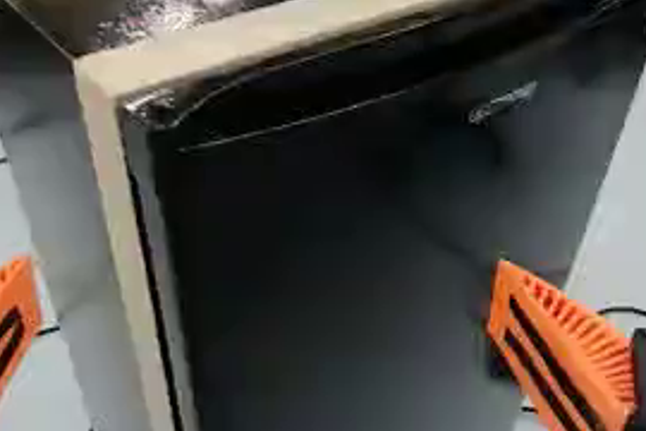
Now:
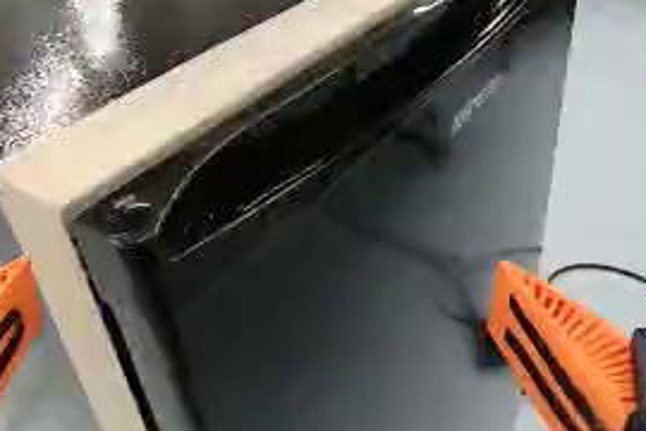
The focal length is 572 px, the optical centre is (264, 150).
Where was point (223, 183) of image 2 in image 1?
[239, 107]
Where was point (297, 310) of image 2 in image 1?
[285, 228]
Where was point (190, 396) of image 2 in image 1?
[180, 262]
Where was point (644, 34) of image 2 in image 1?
out of view
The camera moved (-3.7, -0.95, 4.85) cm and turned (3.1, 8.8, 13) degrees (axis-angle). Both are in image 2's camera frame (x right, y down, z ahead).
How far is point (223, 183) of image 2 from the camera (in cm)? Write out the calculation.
Match in image 1: (239, 107)
Lens distortion: small
Corrected for the turn = (239, 107) rotated by (-3.1, -8.8, -13) degrees = (145, 154)
Disparity in x = 145 - 223 = -78 px
Pixels from centre = 145 - 264 = -119 px
Depth = (focal length * move right - pixels from centre * move ahead) / disparity = (572 * (-3.7) - (-119) * 4.85) / (-78) = (-2116.4 - (-577.15)) / (-78) = -1539.25 / (-78) = 19.7 cm
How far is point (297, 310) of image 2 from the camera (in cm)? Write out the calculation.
Match in image 1: (285, 228)
Lens distortion: small
Corrected for the turn = (285, 228) rotated by (-3.1, -8.8, -13) degrees = (218, 263)
Disparity in x = 218 - 297 = -79 px
Pixels from centre = 218 - 264 = -46 px
Depth = (focal length * move right - pixels from centre * move ahead) / disparity = (572 * (-3.7) - (-46) * 4.85) / (-79) = (-2116.4 - (-223.1)) / (-79) = -1893.3 / (-79) = 24.0 cm
